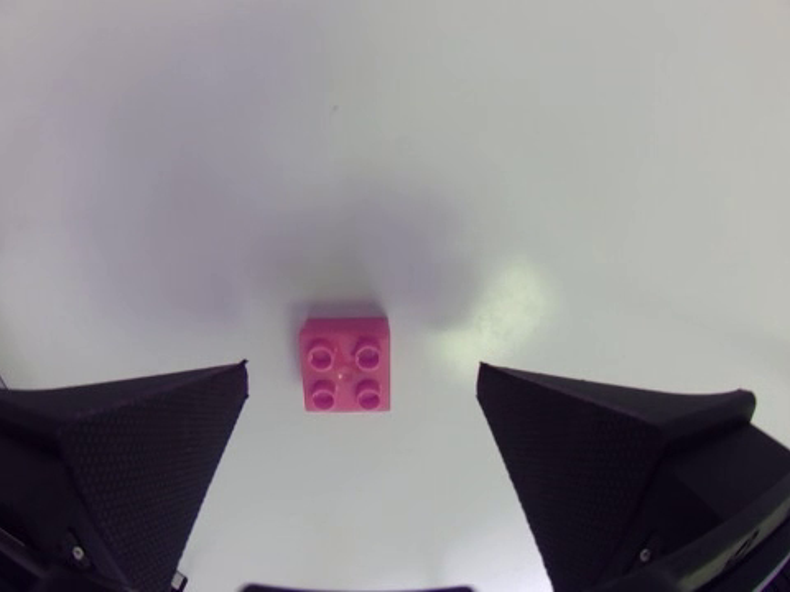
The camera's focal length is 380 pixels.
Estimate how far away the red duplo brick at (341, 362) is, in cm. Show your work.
Actual size: about 3.1 cm
Endpoints: (300, 362), (389, 362)
Size in the image = 389 - 300 = 89 px
Distance = focal length * actual size / size in the image = 380 * 3.1 / 89 = 13.2 cm
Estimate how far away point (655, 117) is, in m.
0.13
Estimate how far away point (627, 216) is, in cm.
13.6
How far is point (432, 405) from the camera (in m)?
0.15
